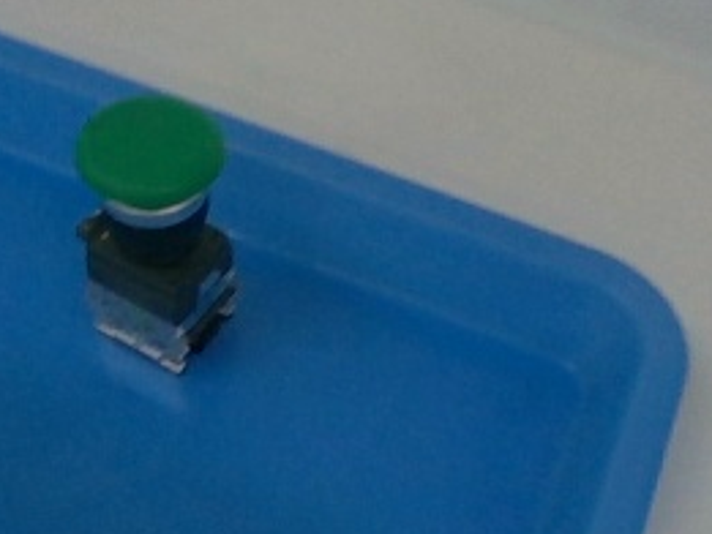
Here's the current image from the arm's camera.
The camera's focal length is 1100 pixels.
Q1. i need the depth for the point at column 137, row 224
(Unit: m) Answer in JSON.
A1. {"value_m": 0.288}

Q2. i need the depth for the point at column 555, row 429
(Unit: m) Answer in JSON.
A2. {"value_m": 0.331}

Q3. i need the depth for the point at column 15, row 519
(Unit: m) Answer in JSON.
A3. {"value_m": 0.293}

